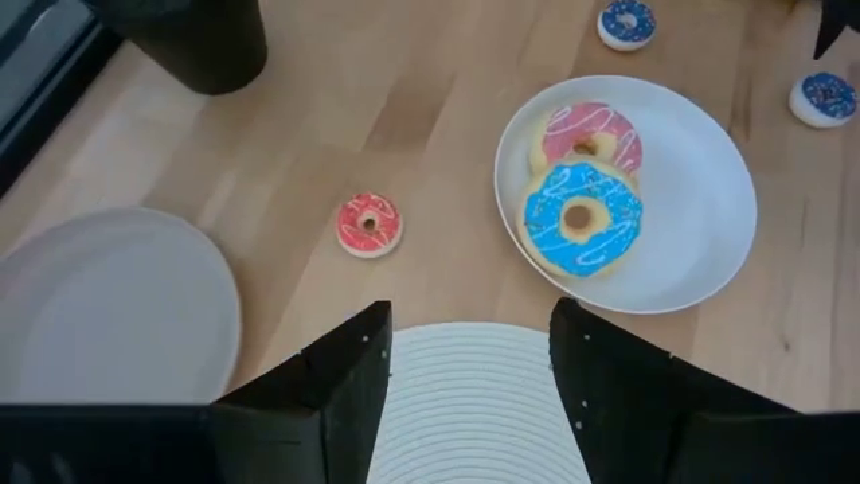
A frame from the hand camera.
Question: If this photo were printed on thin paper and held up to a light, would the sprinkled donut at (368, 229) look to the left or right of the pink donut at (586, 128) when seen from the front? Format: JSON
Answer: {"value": "left"}

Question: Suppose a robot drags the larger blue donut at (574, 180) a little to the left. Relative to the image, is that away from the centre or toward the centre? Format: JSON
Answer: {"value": "toward the centre"}

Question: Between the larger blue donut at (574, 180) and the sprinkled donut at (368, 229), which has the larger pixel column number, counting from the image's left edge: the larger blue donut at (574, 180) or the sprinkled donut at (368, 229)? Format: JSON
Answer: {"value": "the larger blue donut"}

